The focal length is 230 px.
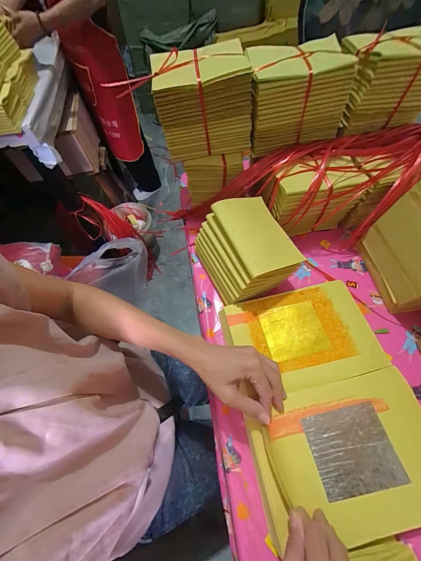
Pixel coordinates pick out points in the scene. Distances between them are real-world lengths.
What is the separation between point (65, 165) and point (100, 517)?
1231 millimetres

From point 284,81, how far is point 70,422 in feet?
1.730

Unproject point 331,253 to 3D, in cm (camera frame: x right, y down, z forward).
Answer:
(26.3, -5.7, 50.5)

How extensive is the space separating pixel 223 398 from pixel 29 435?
197 mm

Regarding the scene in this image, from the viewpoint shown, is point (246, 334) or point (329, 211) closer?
point (246, 334)

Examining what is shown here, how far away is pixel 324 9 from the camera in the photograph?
0.787 metres

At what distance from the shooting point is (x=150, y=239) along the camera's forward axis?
1.318 meters

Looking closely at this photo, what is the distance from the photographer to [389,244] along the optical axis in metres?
0.427

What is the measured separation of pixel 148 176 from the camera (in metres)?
1.640

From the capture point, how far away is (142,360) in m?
0.481

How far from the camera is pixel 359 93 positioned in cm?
39.6

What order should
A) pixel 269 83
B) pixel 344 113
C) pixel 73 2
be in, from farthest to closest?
1. pixel 73 2
2. pixel 344 113
3. pixel 269 83

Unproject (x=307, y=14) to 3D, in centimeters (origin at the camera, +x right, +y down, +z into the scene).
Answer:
(35.6, -97.5, 85.3)

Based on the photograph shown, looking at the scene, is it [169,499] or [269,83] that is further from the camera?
[169,499]

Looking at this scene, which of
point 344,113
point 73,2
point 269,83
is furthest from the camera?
point 73,2

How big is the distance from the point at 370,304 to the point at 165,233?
4.169 feet

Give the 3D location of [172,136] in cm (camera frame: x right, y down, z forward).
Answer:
(-7.2, -26.8, 43.4)

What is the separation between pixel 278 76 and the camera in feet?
1.202

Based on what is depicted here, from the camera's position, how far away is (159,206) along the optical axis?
1622mm

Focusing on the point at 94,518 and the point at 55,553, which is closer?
the point at 55,553

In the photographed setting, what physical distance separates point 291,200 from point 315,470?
0.414 meters

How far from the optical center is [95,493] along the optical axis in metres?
0.207

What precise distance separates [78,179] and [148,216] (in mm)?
361
